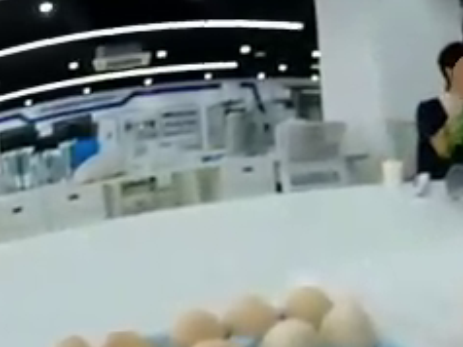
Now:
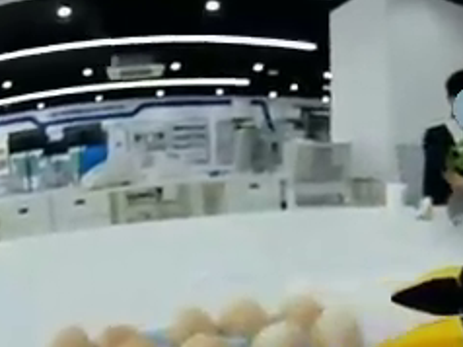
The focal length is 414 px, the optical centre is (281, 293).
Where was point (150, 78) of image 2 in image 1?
[137, 68]
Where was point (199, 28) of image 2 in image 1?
[183, 14]
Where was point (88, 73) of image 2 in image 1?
[74, 66]
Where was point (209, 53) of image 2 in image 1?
[194, 38]
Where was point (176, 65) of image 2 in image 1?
[161, 53]
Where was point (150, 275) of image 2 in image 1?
[149, 271]
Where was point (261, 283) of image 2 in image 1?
[263, 273]
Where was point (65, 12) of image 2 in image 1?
[46, 8]
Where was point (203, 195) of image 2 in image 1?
[197, 182]
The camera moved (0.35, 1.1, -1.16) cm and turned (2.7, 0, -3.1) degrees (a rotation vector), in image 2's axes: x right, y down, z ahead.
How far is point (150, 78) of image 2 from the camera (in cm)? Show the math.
Same point in image 1: (137, 68)
Lens distortion: too large to triangulate
Depth: about 525.2 cm
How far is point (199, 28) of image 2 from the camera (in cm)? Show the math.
Same point in image 1: (183, 14)
Lens distortion: too large to triangulate
Depth: about 452.4 cm
